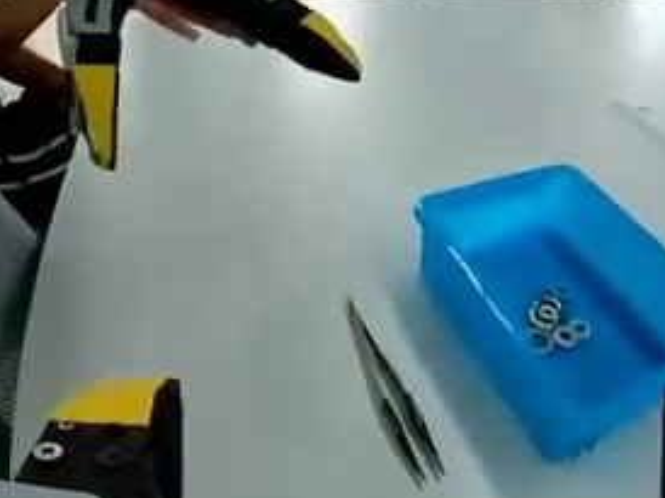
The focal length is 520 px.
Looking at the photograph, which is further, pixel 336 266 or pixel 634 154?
pixel 634 154

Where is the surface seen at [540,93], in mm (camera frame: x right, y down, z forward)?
(226, -168, 509)

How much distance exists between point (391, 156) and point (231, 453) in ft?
0.92

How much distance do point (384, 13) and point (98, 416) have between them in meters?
0.73

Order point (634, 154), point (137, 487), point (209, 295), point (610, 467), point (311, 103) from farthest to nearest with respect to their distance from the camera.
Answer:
1. point (311, 103)
2. point (634, 154)
3. point (209, 295)
4. point (610, 467)
5. point (137, 487)

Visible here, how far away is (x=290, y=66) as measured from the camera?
56.9 cm

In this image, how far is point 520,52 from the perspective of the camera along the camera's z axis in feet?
1.98

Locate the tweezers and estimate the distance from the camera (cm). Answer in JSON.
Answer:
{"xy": [389, 394], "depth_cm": 26.1}

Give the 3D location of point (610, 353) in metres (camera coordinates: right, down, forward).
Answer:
(0.156, 0.067, 0.263)

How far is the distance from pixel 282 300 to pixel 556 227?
194 millimetres

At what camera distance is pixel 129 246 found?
34.9 centimetres

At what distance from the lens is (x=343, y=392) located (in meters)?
0.26

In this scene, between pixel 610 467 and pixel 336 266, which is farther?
pixel 336 266

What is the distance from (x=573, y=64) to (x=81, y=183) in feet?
1.93

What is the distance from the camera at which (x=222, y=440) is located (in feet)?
0.80

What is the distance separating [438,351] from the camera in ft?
0.92

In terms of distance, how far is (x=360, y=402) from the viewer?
0.850ft

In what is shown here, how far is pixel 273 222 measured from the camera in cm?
36.6
